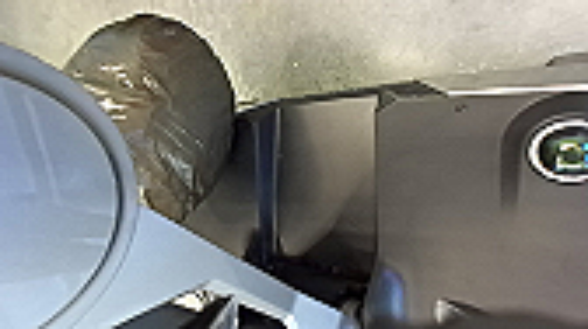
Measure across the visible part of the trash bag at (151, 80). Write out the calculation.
Actual size ~ 22.6 cm
Edges: (116, 23), (213, 181)
Size in pixels = sqrt((213 - 116)**2 + (181 - 23)**2) = 185 px
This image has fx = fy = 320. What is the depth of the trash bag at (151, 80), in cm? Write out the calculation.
Distance = focal length * actual size / size in pixels = 320 * 22.6 / 185 = 39.1 cm
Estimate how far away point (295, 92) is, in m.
0.733
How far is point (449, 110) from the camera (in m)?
0.316
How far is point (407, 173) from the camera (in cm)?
34.7
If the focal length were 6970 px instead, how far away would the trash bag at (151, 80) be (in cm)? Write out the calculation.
Distance = focal length * actual size / size in pixels = 6970 * 22.6 / 185 = 851.5 cm
